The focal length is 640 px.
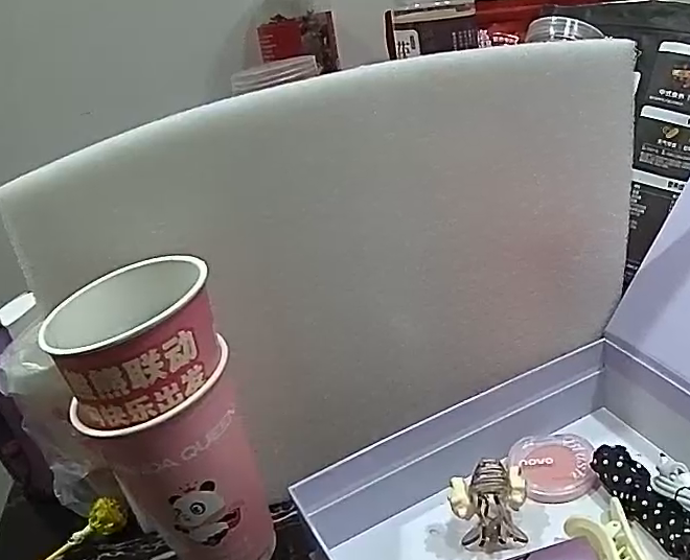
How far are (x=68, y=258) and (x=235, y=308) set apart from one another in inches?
3.93

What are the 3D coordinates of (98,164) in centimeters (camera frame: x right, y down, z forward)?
(-12.7, -6.6, 31.5)

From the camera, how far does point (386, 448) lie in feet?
1.121

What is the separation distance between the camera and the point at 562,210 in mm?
348

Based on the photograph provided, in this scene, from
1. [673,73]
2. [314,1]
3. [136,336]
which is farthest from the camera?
[314,1]

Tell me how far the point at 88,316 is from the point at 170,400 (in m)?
0.078

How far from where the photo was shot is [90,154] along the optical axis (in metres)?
0.315

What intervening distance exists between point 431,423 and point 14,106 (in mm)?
460

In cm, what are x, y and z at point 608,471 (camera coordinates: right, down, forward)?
(14.7, 10.4, 32.5)

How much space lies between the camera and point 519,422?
0.377 meters

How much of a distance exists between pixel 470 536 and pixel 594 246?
0.608 ft

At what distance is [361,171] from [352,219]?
26 millimetres

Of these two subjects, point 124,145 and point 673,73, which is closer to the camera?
point 124,145

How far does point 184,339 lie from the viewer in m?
0.280

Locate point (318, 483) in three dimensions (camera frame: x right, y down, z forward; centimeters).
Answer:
(-1.6, 10.7, 32.9)

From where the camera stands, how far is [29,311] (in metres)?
0.470

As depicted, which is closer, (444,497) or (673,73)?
(444,497)

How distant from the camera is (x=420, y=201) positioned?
1.095 feet

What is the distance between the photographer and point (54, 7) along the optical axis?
48.4 centimetres

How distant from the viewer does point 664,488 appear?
11.44 inches

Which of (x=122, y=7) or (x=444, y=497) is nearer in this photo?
(x=444, y=497)

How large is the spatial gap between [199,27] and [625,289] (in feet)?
1.296

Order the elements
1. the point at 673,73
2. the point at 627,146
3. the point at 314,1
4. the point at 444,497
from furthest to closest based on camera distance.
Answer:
the point at 314,1, the point at 673,73, the point at 444,497, the point at 627,146
